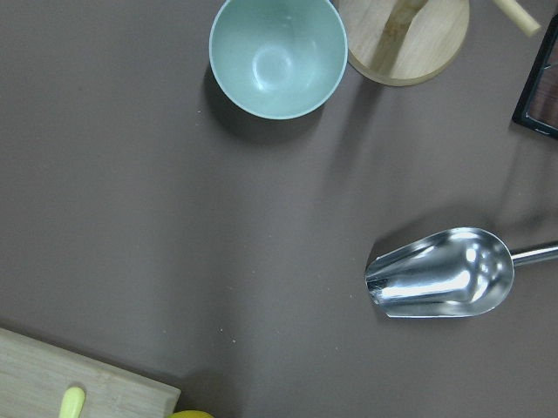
The camera sees the point at <202, 360> at a depth of 0.462 metres.
Seen from the camera, the point at <248, 344> lies at a depth of 0.462 metres.
Seen from the camera, the point at <249, 69> lies at a depth of 0.434 metres.
As far as I can tell, the point at <323, 225> is 0.457 metres from the camera.
Measured from the camera, the point at <375, 206> is 0.457 metres away.
The point at <301, 221> is at a depth of 0.456 metres.
Measured from the camera, the point at <4, 391> is 0.440 metres away.
